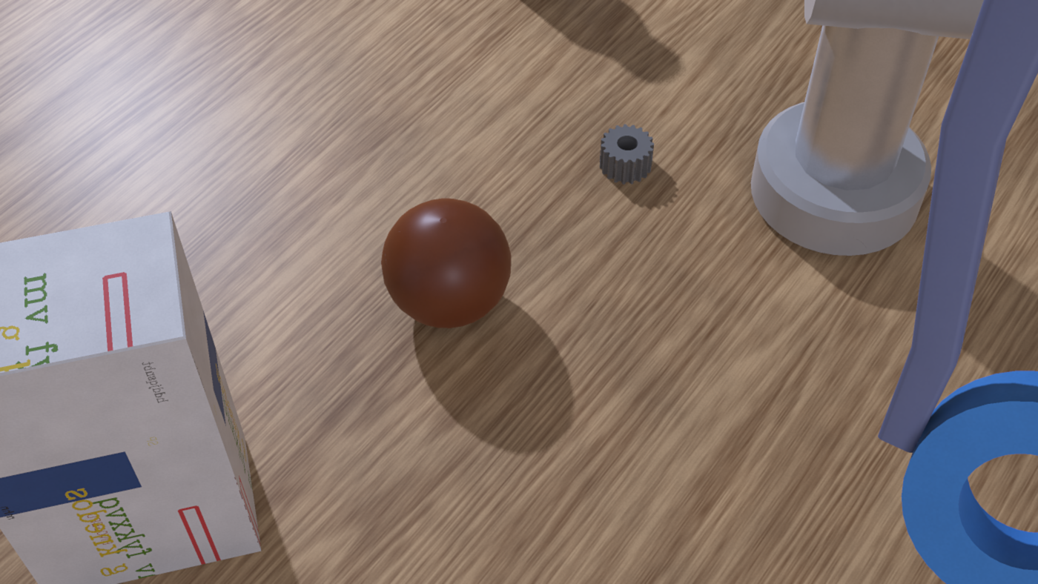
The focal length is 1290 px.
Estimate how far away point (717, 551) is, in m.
0.597
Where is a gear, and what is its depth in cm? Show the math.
Location: (626, 154)
Opposite edges: (626, 125), (626, 181)
Apparent span = 181 - 125 = 56 px
Actual span ≈ 3.3 cm
Distance from the camera = focal length · actual span / apparent span = 1290 · 3.3 / 56 = 76.0 cm
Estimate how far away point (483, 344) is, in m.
0.670
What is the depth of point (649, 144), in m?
0.733
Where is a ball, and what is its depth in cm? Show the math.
Location: (445, 263)
Opposite edges: (381, 263), (510, 263)
Apparent span = 510 - 381 = 129 px
Actual span ≈ 6.5 cm
Distance from the camera = focal length · actual span / apparent span = 1290 · 6.5 / 129 = 65.0 cm
